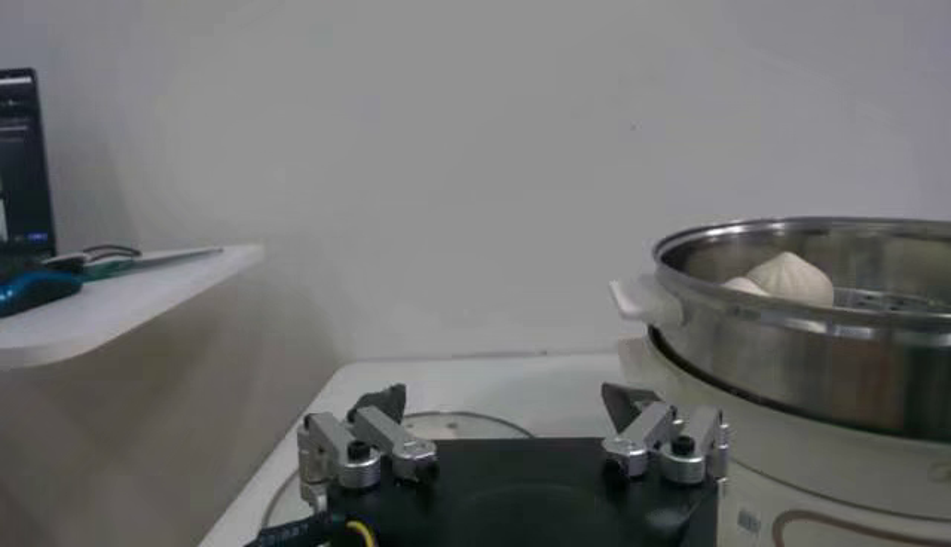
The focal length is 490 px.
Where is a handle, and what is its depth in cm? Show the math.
Pixel: (645, 302)
Edges: (619, 308), (674, 296)
Size in the image = √((674 − 619)² + (308 − 296)²) = 56 px
Physical size ≈ 4.2 cm
Depth = focal length × physical size / size in the image = 490 × 4.2 / 56 = 36.8 cm
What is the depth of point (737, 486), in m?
0.343
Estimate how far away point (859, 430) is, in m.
0.276
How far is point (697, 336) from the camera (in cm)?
34.7
